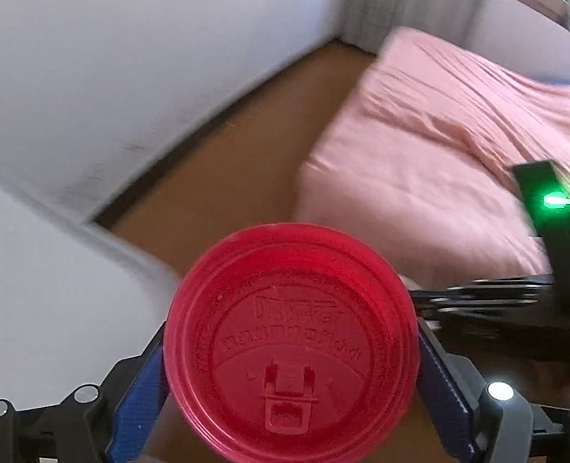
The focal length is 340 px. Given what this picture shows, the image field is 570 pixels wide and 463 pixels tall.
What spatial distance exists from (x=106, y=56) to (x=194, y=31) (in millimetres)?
372

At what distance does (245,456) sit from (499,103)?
5.131 ft

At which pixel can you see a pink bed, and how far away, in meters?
(483, 142), 0.815 meters

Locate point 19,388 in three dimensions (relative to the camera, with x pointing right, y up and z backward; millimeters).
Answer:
(-117, -68, -104)

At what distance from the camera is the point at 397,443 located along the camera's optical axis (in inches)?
26.13

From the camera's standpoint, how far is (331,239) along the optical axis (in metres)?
0.10

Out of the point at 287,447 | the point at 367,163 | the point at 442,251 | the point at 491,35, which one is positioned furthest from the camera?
the point at 491,35

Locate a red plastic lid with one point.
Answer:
(293,348)

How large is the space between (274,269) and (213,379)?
0.04 m

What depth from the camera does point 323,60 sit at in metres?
2.18

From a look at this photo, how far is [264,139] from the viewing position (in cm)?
138.6

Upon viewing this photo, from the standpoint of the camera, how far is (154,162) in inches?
41.68

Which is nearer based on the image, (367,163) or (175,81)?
(367,163)

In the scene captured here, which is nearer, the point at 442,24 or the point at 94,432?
the point at 94,432

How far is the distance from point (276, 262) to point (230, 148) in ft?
4.17

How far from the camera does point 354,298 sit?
10.2cm

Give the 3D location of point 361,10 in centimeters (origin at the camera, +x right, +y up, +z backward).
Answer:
(59.9, 175.4, -225.5)

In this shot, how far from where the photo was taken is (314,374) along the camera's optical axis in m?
0.10

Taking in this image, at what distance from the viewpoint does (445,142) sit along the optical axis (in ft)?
2.58
